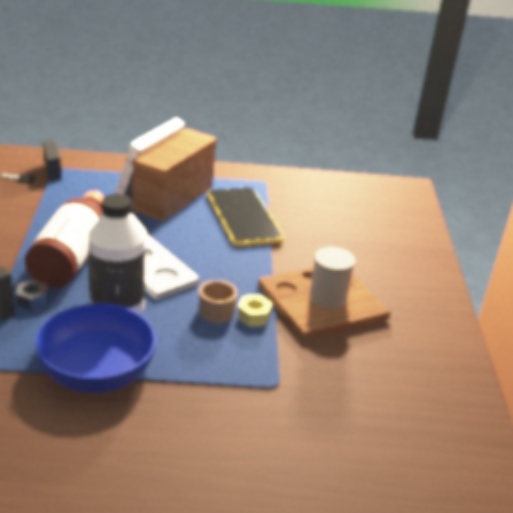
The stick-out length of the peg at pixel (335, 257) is 5.3 cm.
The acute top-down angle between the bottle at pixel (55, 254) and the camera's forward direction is 6 deg.
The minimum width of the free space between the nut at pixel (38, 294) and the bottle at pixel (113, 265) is 4.6 cm.
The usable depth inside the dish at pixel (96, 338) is 2.7 cm.
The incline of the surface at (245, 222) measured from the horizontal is 0 deg.
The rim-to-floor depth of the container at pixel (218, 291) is 2.3 cm.
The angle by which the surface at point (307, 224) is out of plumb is 90 deg.
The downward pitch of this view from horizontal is 32 deg.
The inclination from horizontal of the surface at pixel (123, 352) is 0 deg.
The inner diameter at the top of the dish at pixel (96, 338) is 11.3 cm.
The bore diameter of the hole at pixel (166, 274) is 2.9 cm.
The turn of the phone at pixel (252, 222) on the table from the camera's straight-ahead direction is 21 deg.
